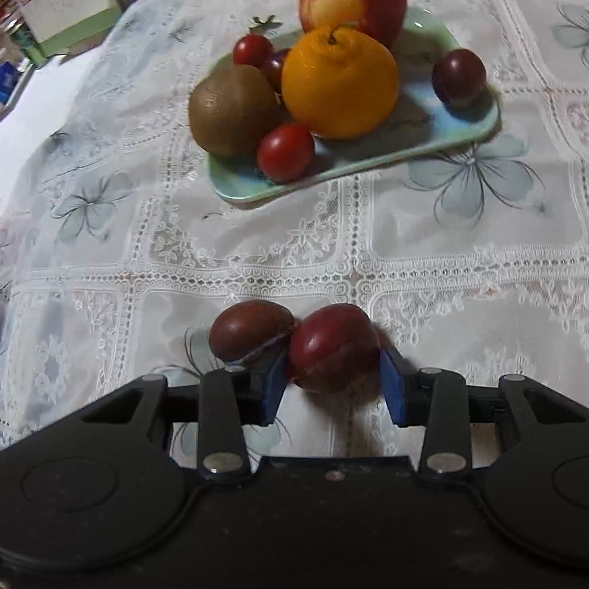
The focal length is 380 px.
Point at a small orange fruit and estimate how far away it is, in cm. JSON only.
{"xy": [340, 77], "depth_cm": 17.8}
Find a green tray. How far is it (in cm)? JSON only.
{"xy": [419, 127], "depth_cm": 22.3}
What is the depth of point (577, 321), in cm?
15.4
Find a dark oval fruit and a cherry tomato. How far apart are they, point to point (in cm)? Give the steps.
Dark oval fruit: at (244, 327), depth ≈ 14.5 cm
Cherry tomato: at (286, 153), depth ≈ 20.4 cm
Gap across the image ≈ 8.7 cm
Depth gap = 20.4 - 14.5 = 5.9 cm
Distance = √(gap across the image² + depth gap²) = √(8.7² + 5.9²) = 10.5 cm
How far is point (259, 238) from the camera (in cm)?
21.1
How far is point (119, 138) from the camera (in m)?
0.269
